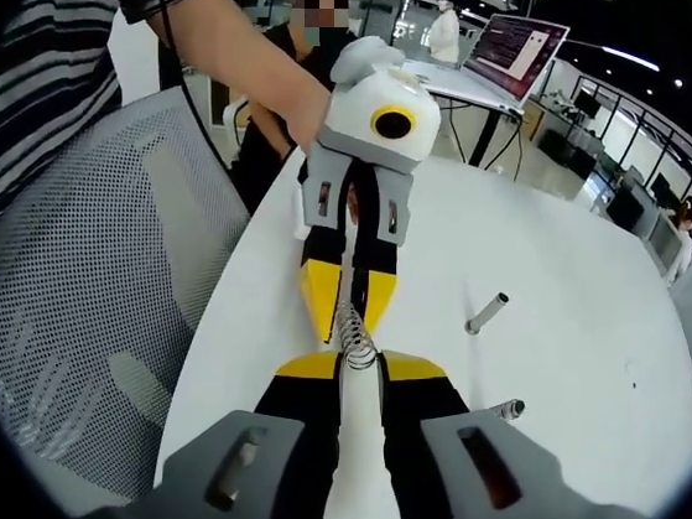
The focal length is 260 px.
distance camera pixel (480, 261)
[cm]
roughly 32.1 centimetres
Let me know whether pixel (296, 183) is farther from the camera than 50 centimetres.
no
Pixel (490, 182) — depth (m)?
roughly 0.500 metres
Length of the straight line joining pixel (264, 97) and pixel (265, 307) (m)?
roughly 0.210 metres
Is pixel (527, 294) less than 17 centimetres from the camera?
no
